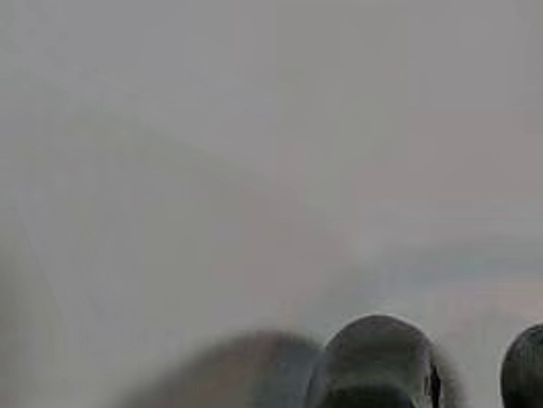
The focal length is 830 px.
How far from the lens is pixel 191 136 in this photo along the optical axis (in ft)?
0.398

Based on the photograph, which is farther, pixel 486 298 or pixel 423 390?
pixel 486 298

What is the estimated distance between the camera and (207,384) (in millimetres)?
113

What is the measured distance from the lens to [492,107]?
0.392ft

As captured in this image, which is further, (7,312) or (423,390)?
(7,312)

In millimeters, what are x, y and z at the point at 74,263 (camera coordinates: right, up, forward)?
(-26, -8, 118)

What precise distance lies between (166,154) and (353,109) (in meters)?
0.027

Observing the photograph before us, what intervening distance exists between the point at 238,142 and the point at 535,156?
0.042m

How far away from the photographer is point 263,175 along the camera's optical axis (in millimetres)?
119

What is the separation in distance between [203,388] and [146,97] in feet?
0.137

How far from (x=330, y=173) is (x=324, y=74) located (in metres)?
0.015

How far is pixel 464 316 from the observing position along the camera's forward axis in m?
0.112

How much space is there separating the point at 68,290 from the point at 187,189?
0.021 meters

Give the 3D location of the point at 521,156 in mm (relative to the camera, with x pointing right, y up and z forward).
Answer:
(36, 7, 117)

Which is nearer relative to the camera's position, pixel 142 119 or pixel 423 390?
pixel 423 390

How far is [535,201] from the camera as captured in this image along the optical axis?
0.115 metres

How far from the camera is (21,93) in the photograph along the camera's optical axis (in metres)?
0.125

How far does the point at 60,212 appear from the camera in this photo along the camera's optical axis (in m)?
0.120

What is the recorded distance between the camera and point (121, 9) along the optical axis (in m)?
0.127

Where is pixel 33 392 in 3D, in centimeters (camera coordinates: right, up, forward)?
(-3.1, -2.5, 11.4)
